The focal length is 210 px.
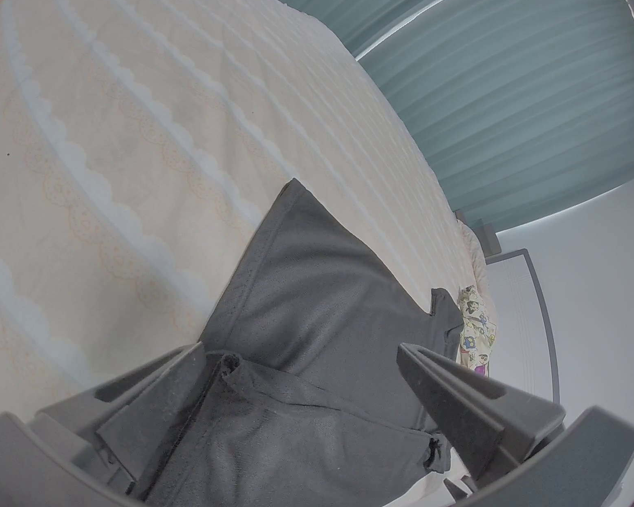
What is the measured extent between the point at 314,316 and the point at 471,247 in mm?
1501

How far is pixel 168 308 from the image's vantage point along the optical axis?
105 mm

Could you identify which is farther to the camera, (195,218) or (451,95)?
(451,95)

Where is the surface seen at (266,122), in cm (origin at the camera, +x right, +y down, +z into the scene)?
(-5.5, -14.9, 21.2)

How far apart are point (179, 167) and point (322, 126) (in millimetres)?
250

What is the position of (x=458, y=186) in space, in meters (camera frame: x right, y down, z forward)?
(1.148, -0.530, 1.498)

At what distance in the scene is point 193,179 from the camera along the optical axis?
135 millimetres

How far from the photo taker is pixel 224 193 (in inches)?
6.02

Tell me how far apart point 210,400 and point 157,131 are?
188mm

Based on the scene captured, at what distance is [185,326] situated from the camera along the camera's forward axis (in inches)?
4.34

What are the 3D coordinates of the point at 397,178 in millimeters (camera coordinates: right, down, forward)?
(206, -190, 509)

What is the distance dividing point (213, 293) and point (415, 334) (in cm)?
31.0

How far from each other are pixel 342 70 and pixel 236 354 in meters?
0.782

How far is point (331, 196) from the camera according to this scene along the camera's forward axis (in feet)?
0.859

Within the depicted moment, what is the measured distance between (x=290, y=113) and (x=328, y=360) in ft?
0.969

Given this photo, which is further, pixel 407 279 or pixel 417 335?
pixel 407 279

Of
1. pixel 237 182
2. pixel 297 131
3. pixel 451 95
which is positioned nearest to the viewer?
pixel 237 182

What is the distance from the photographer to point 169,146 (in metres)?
0.125

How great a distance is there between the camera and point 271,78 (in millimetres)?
247

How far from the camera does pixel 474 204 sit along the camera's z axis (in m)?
1.571

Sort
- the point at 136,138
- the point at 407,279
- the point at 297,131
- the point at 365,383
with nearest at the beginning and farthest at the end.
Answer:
the point at 136,138 → the point at 365,383 → the point at 297,131 → the point at 407,279

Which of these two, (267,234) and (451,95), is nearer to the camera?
(267,234)

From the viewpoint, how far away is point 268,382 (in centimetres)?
12.5
